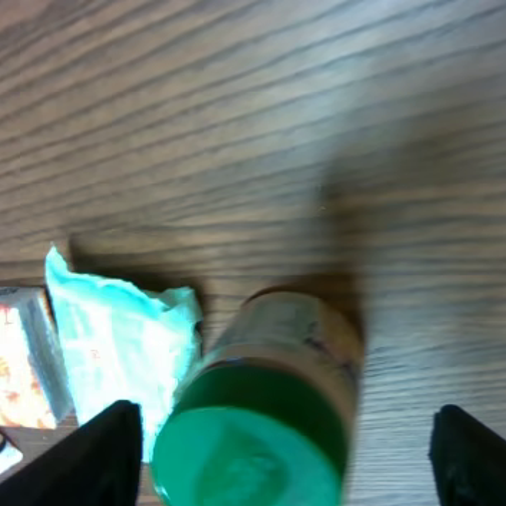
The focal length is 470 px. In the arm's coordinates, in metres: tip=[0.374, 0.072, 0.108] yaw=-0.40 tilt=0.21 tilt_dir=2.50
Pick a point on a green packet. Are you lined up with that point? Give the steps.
Green packet: at (128, 327)
Going straight down, the gripper lands at: (347, 239)
Gap right in the image ~ -0.092 m
Gap up in the image ~ -0.038 m
Image right, in the arm's axes = (cos(yaw), sin(yaw)) = (cos(-0.40), sin(-0.40)) = (0.921, -0.389)
Image up, in the arm's axes = (-sin(yaw), cos(yaw)) = (0.389, 0.921)
Move = gap right * image right + gap up * image up = -0.092 * (0.921, -0.389) + (-0.038) * (0.389, 0.921) = (-0.100, 0.001) m
New position = tip + move = (0.374, 0.072) + (-0.100, 0.001) = (0.274, 0.073) m
Length of the move = sqrt((-0.100)**2 + 0.001**2) = 0.100 m
Lined up (within 0.02 m)? 0.100 >= 0.02, so no
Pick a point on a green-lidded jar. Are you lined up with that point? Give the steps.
Green-lidded jar: at (253, 443)
Going straight down, the gripper lands at: (347, 239)
Gap right in the image ~ -0.019 m
Gap up in the image ~ -0.040 m
Image right, in the arm's axes = (cos(yaw), sin(yaw)) = (cos(-0.40), sin(-0.40)) = (0.921, -0.389)
Image up, in the arm's axes = (-sin(yaw), cos(yaw)) = (0.389, 0.921)
Move = gap right * image right + gap up * image up = -0.019 * (0.921, -0.389) + (-0.040) * (0.389, 0.921) = (-0.033, -0.029) m
New position = tip + move = (0.374, 0.072) + (-0.033, -0.029) = (0.341, 0.043) m
Length of the move = sqrt((-0.033)**2 + (-0.029)**2) = 0.044 m
Lined up (within 0.02 m)? 0.044 >= 0.02, so no
